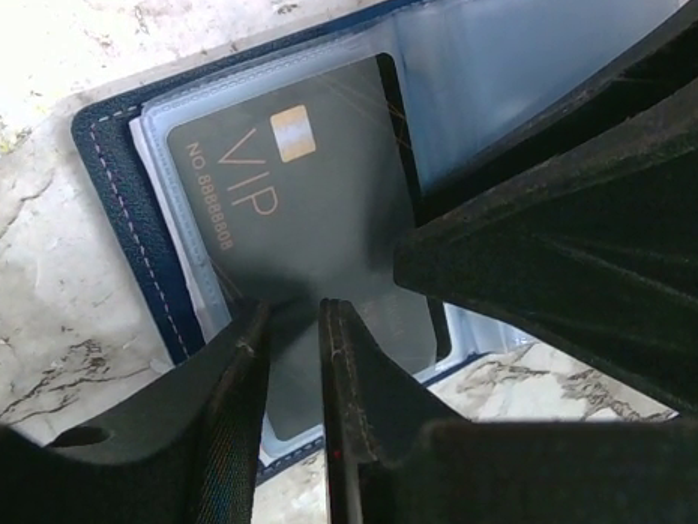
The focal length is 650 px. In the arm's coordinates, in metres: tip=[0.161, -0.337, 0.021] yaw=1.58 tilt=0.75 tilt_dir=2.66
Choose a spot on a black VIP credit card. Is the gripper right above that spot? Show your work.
Black VIP credit card: at (290, 159)
Spot straight below the gripper: (283, 303)
Error right in the image ≈ 0.001 m
Error up in the image ≈ 0.035 m
Image right, in the arm's axes = (cos(yaw), sin(yaw)) = (cos(1.58), sin(1.58)) = (-0.009, 1.000)
Image up, in the arm's axes = (-sin(yaw), cos(yaw)) = (-1.000, -0.009)
Move = error right * image right + error up * image up = 0.001 * (-0.009, 1.000) + 0.035 * (-1.000, -0.009) = (-0.035, 0.001) m
Target = tip + move = (0.161, -0.337) + (-0.035, 0.001) = (0.126, -0.336) m
Distance to move = sqrt((-0.035)^2 + 0.001^2) = 0.035 m
Lined up (within 0.02 m)? 0.035 >= 0.02, so no
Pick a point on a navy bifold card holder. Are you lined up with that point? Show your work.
Navy bifold card holder: at (406, 81)
Spot straight below the gripper: (283, 303)
Error right in the image ≈ 0.031 m
Error up in the image ≈ 0.052 m
Image right, in the arm's axes = (cos(yaw), sin(yaw)) = (cos(1.58), sin(1.58)) = (-0.009, 1.000)
Image up, in the arm's axes = (-sin(yaw), cos(yaw)) = (-1.000, -0.009)
Move = error right * image right + error up * image up = 0.031 * (-0.009, 1.000) + 0.052 * (-1.000, -0.009) = (-0.052, 0.031) m
Target = tip + move = (0.161, -0.337) + (-0.052, 0.031) = (0.109, -0.306) m
Distance to move = sqrt((-0.052)^2 + 0.031^2) = 0.061 m
Lined up (within 0.02 m)? 0.061 >= 0.02, so no
